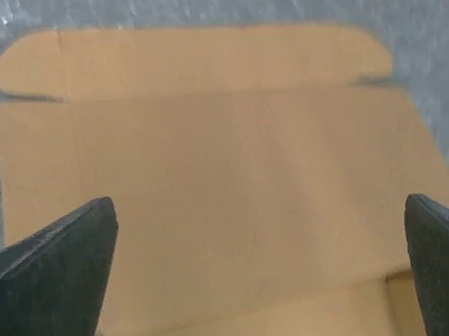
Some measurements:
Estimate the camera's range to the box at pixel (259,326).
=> 0.400 m
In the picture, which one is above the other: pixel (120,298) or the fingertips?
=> the fingertips
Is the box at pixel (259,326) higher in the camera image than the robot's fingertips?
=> no
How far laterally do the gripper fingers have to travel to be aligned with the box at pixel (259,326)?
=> right 0.002 m
